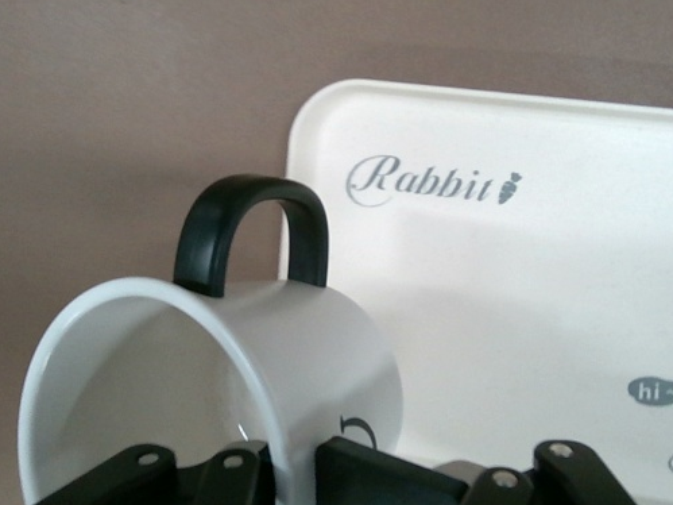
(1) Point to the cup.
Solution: [212, 399]
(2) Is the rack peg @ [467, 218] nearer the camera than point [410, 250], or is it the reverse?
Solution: not in frame
